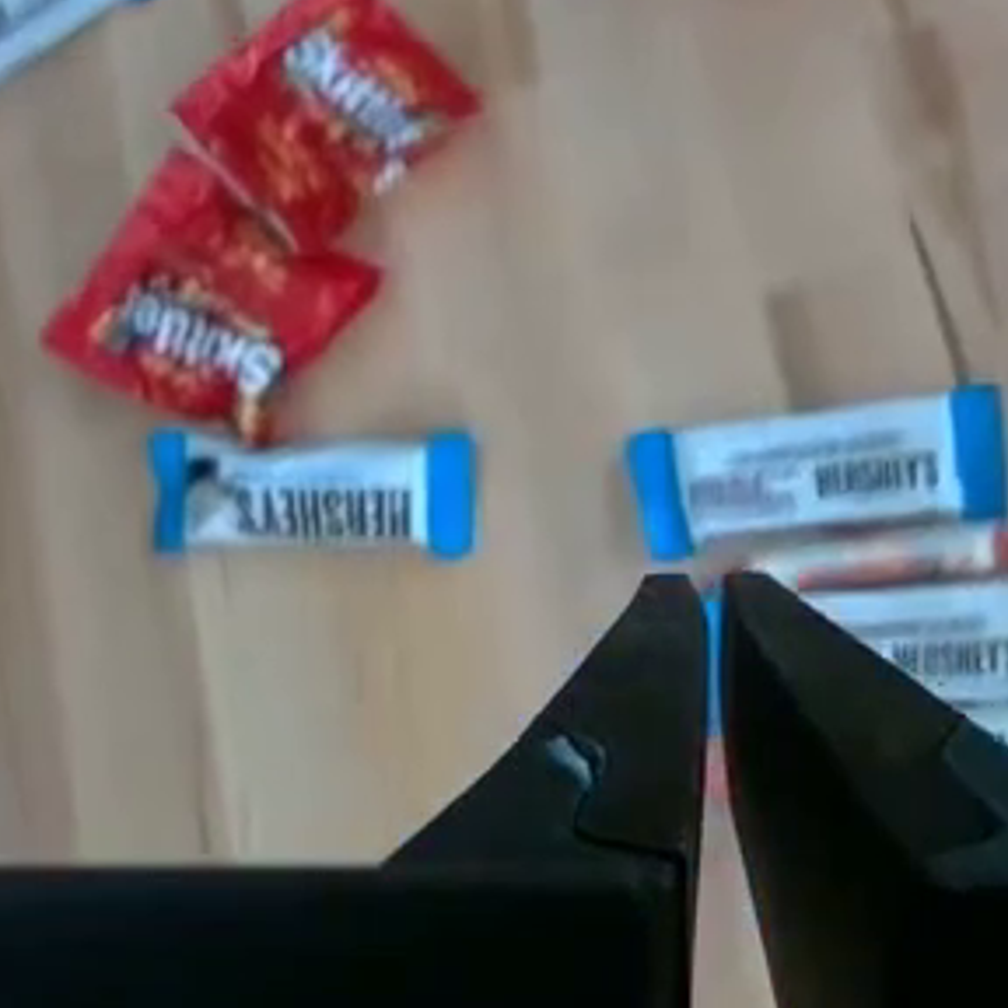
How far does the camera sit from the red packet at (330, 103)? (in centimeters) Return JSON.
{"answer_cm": 33.2}
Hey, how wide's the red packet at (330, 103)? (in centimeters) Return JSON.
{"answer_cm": 6.9}
